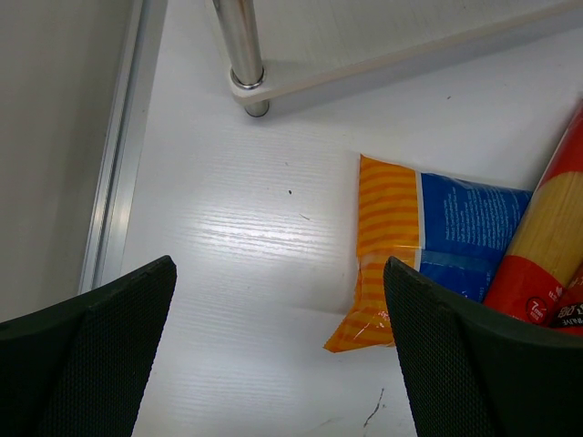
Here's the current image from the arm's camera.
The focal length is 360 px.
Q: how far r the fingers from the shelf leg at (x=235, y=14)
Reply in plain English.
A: The distance from the fingertips to the shelf leg at (x=235, y=14) is 16.0cm.
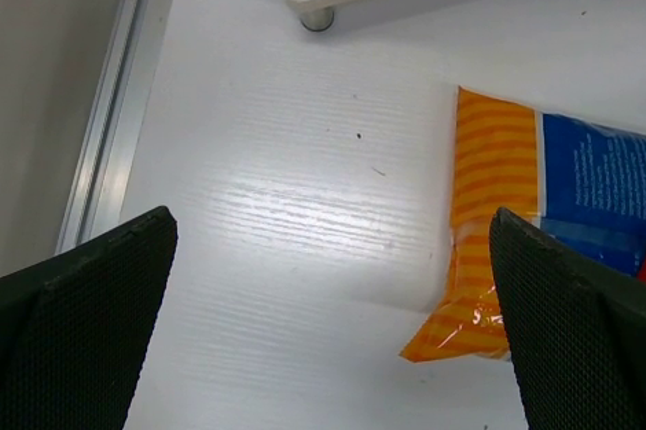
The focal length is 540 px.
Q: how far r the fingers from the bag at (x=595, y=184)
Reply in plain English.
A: The distance from the fingertips to the bag at (x=595, y=184) is 22.6cm.
